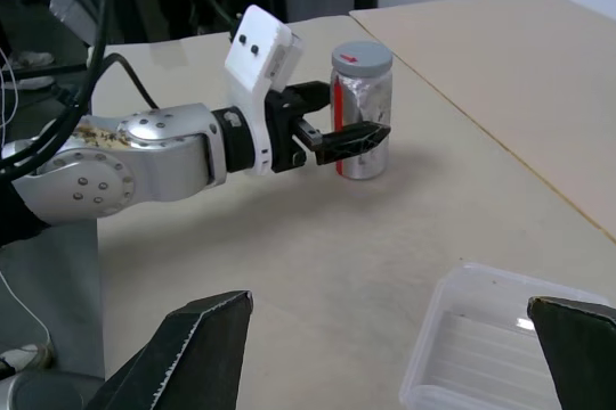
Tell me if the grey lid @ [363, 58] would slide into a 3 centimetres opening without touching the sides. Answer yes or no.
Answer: No.
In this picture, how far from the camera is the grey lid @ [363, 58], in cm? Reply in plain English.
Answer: The grey lid @ [363, 58] has a depth from the camera of 35.4 centimetres.
